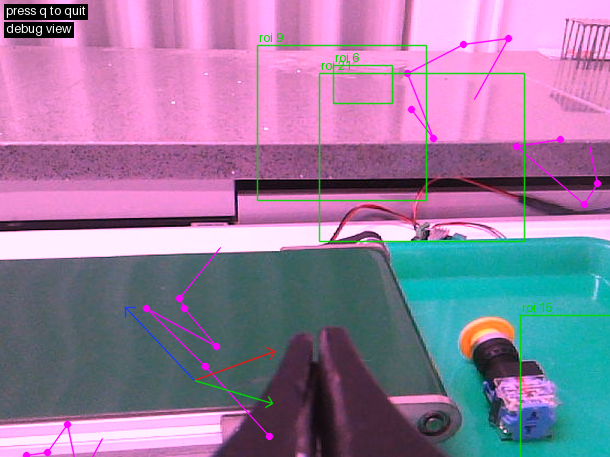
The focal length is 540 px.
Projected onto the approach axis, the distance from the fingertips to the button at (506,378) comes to 181 mm.
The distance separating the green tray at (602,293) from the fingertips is 432 mm.
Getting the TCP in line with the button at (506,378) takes 113 mm to the right and 133 mm down.
